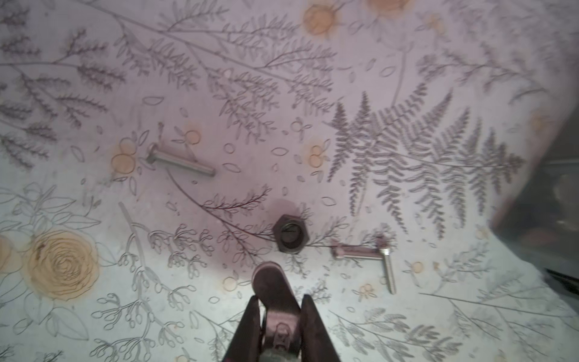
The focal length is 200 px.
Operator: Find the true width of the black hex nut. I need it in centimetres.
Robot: about 2.0 cm
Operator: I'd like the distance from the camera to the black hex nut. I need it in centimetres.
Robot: about 12.8 cm
